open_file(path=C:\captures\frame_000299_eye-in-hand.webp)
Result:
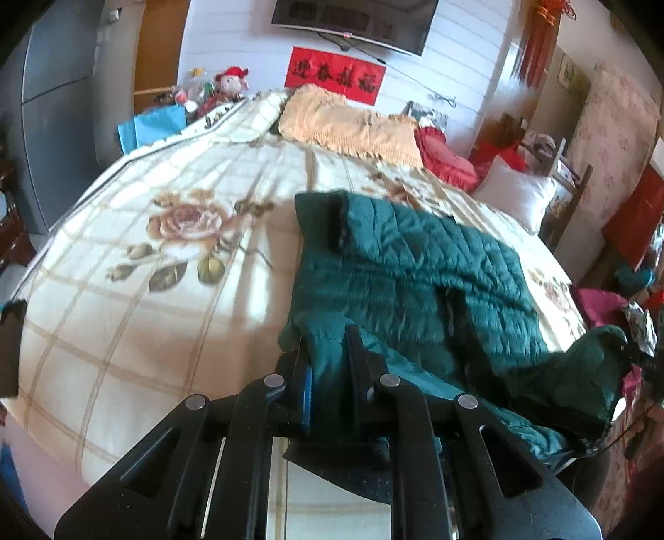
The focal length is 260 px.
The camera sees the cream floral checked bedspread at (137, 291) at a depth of 11 inches.
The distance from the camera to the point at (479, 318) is 13 inches.
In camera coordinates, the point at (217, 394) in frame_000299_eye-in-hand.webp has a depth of 9 inches.
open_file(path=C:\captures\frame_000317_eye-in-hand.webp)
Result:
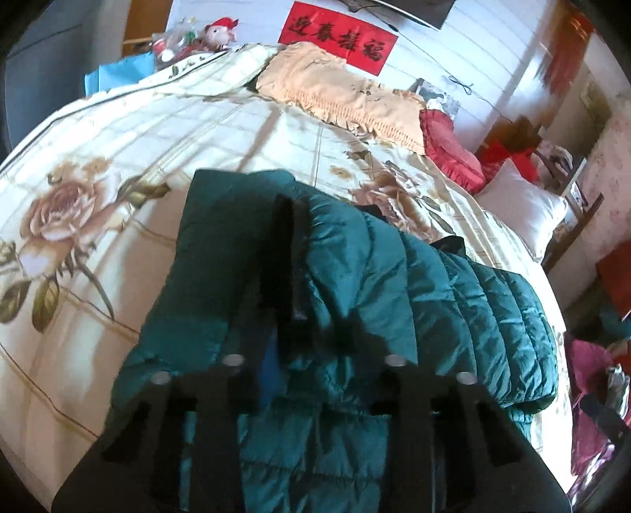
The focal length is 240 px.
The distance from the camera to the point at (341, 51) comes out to 31 inches.
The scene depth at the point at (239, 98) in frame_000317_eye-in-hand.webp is 22 inches.
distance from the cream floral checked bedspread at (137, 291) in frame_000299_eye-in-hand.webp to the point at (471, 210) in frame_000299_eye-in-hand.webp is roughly 36 inches
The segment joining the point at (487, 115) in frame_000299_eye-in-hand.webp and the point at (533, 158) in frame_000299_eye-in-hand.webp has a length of 15 inches.
